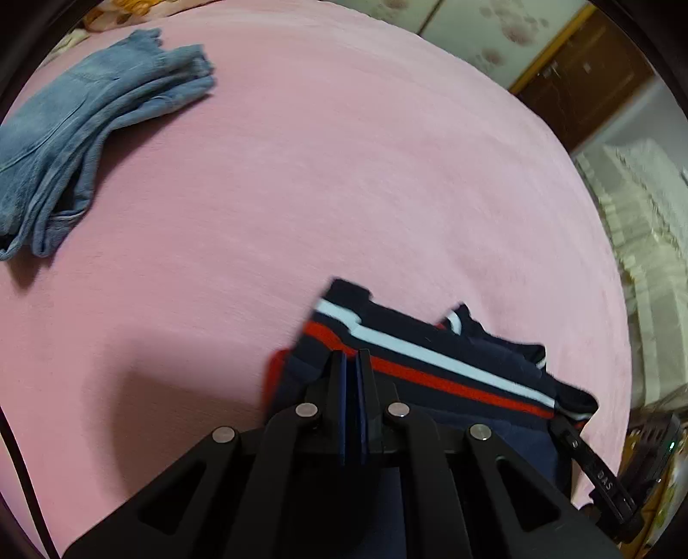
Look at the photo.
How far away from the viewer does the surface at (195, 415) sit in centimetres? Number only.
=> 10.5
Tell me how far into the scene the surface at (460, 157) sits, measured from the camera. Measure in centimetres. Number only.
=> 26.6
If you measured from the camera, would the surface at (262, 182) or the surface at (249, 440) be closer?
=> surface at (249, 440)
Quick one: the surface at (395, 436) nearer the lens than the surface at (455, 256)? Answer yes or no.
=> yes
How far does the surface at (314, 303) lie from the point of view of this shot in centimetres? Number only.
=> 14.5
